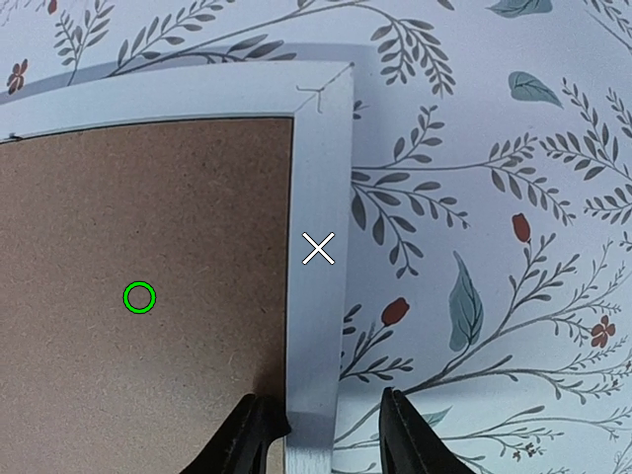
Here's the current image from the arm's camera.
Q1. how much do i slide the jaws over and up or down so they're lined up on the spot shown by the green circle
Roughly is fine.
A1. left 6 cm / up 3 cm

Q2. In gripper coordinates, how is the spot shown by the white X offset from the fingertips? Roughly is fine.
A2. left 0 cm / up 5 cm / forward 1 cm

